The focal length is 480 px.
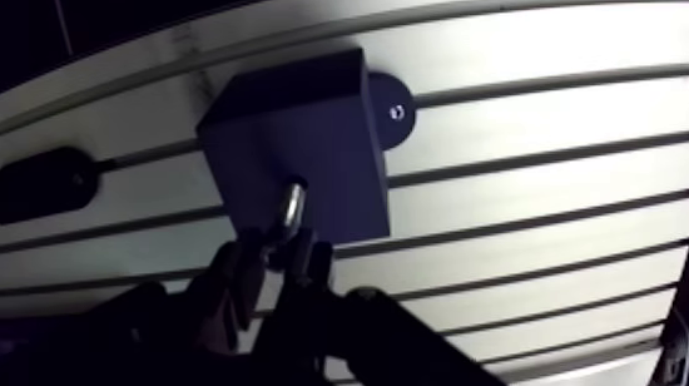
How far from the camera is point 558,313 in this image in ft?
1.19

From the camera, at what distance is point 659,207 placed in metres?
0.30

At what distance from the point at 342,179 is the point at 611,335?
329mm

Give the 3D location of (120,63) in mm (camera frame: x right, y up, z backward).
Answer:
(-133, 77, -256)

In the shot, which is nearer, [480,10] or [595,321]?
[480,10]

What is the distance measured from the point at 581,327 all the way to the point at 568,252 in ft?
0.32

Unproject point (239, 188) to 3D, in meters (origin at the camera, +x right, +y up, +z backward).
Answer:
(-0.048, 0.002, -0.218)

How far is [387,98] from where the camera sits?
25.2 cm

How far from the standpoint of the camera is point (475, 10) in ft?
0.79

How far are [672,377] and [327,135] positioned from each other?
1.478 ft

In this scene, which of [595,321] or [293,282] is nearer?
[293,282]

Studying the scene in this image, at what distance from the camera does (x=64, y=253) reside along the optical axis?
342mm

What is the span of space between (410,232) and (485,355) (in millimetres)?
157

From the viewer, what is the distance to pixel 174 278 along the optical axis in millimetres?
352

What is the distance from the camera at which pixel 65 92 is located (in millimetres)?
266

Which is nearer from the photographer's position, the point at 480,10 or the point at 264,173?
the point at 264,173

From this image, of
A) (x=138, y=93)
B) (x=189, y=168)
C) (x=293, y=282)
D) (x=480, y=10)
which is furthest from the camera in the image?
(x=189, y=168)

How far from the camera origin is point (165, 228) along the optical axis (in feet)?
1.06

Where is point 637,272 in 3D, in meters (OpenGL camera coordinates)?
(0.238, -0.065, -0.335)

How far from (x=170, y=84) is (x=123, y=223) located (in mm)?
126

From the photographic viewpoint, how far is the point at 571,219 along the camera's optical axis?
1.018 feet

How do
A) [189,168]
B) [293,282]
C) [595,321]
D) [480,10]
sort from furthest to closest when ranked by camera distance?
[595,321] > [189,168] > [480,10] > [293,282]

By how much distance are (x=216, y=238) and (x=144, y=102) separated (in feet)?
0.36
